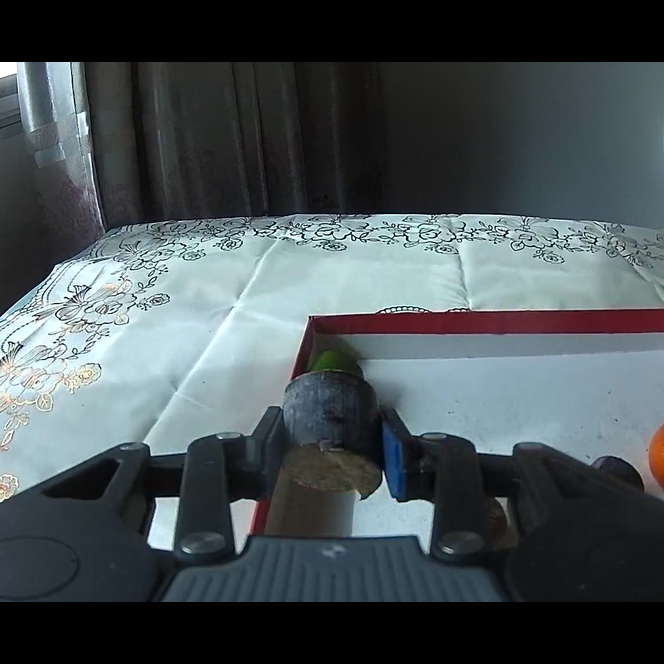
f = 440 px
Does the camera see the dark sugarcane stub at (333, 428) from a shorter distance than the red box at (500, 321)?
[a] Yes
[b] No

a

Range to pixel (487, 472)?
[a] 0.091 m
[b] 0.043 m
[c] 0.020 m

a

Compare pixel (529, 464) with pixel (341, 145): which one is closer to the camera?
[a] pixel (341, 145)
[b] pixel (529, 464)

b

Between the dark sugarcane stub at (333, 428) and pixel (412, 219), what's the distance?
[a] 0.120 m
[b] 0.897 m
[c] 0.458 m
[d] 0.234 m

c

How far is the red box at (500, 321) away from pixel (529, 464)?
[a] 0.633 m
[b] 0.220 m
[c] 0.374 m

b

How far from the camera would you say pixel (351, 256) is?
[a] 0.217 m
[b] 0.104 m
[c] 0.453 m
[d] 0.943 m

c

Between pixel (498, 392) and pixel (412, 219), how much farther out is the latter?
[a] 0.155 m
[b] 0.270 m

b

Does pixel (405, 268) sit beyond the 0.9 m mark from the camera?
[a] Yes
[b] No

b

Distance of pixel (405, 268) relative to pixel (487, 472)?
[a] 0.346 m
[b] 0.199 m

a

